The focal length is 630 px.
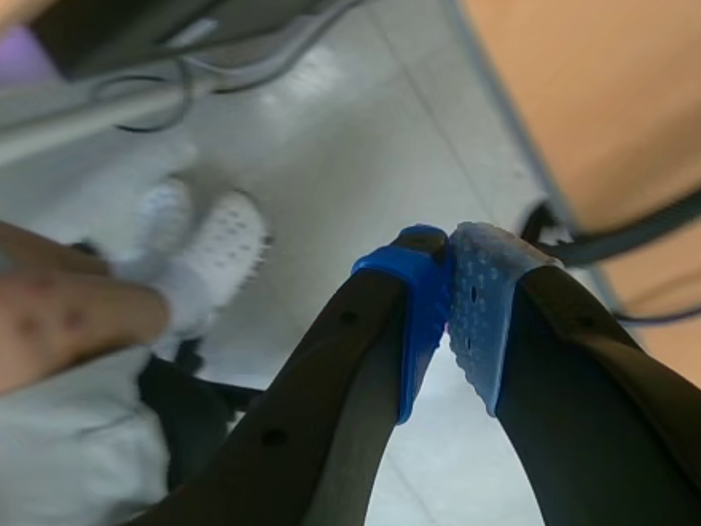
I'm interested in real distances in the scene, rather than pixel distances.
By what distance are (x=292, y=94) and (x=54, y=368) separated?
60.4 cm

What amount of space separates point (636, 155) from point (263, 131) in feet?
2.82

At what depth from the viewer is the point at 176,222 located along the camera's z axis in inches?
44.69

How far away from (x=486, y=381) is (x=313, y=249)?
103.4 cm

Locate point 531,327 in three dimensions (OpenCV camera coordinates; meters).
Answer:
(0.029, 0.010, 0.098)

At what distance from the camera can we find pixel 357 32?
38.60 inches

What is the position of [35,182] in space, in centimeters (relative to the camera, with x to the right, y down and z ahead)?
(-60.7, -15.7, 123.9)

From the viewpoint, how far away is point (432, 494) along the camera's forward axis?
127.4 centimetres

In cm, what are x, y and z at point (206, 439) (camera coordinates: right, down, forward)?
(-18.4, 22.5, 82.9)

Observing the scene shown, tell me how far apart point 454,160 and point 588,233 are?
2.387ft

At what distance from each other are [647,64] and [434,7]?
2.393ft

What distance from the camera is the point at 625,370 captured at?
0.254 feet

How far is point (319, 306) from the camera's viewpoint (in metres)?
1.19

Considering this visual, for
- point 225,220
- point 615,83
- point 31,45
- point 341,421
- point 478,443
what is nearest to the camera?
point 341,421

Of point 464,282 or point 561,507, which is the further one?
point 464,282

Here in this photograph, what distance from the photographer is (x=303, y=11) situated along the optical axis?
0.94 m

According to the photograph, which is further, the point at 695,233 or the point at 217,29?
the point at 217,29

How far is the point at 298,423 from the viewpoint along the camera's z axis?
73 mm

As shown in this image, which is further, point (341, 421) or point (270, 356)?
point (270, 356)

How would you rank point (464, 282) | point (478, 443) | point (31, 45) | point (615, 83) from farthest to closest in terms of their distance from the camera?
point (478, 443) > point (31, 45) > point (615, 83) > point (464, 282)

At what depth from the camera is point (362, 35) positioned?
3.214 ft

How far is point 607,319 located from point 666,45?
0.759 feet

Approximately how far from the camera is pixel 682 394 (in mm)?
73
